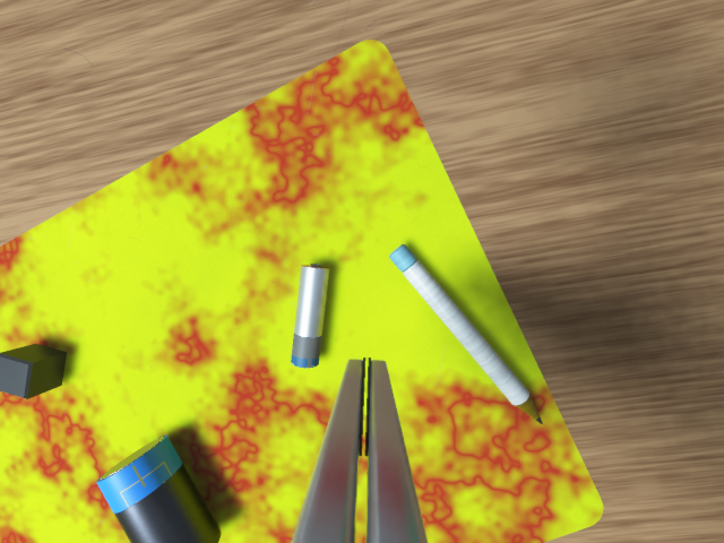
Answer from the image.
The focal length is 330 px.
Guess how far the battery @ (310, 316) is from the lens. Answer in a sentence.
It's about 0.162 meters away.
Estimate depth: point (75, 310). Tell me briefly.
Roughly 0.190 meters.
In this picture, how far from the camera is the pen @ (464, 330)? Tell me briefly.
Depth: 0.159 meters.
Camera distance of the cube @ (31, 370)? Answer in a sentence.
It's about 0.173 meters away.
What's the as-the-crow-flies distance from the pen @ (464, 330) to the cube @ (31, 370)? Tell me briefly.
0.222 meters or so.
